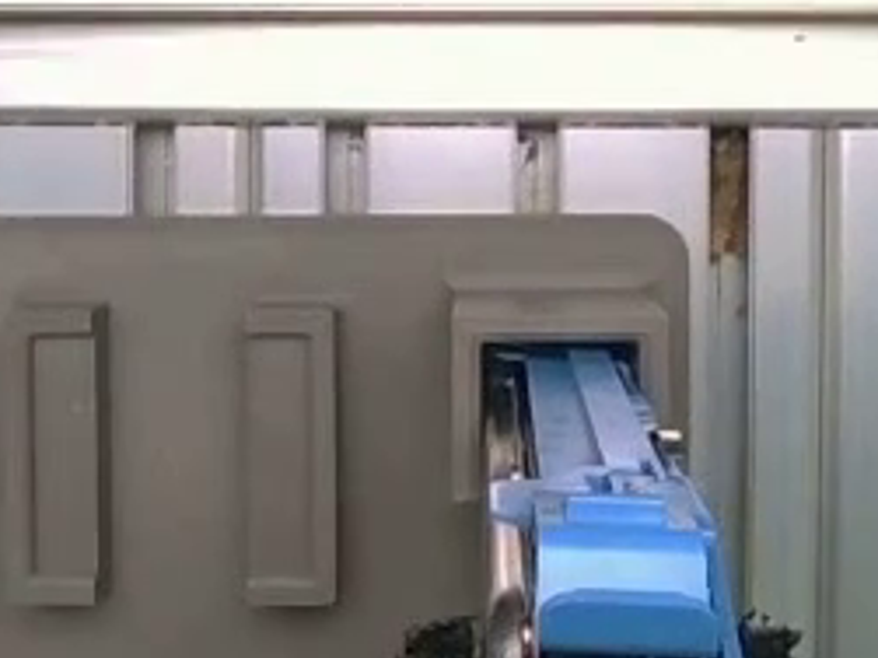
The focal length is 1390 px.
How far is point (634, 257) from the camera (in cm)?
28.0
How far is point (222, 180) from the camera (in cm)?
28.8
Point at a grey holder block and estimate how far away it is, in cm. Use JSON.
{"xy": [288, 400], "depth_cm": 27.2}
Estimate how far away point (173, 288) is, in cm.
28.0
